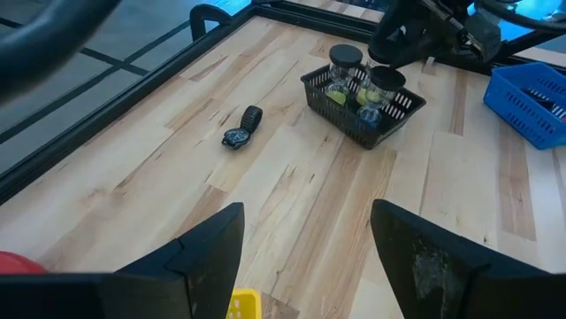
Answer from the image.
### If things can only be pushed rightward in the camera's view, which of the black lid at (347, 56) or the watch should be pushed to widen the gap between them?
The black lid

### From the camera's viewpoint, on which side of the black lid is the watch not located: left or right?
Right

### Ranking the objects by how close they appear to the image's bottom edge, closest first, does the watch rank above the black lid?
Yes

